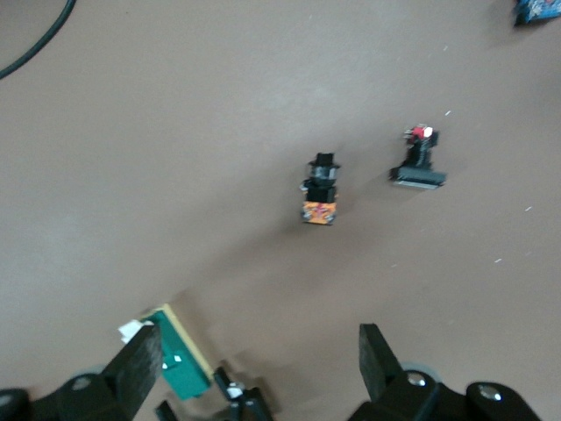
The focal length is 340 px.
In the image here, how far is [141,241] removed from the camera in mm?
417

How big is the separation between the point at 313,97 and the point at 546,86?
9.61 inches

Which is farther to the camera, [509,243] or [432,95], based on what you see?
[509,243]

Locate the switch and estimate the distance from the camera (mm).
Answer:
(180, 363), 418 mm

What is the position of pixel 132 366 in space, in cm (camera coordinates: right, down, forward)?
(-5.4, 5.6, 12.2)

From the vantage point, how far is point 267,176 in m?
0.391

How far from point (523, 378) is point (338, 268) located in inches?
11.03

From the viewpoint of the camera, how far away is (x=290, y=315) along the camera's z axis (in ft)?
1.401

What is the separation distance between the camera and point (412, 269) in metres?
0.405

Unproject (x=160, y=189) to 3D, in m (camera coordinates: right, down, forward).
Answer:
(-0.144, -0.026, 0.402)

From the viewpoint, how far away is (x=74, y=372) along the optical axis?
46.6 centimetres

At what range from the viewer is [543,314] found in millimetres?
408

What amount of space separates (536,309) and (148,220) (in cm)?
48.3

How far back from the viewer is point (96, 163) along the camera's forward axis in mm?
399

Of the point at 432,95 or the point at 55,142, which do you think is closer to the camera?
the point at 432,95

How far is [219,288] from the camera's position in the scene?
42.4 centimetres

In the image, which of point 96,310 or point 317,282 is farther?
point 96,310

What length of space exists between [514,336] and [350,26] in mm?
415
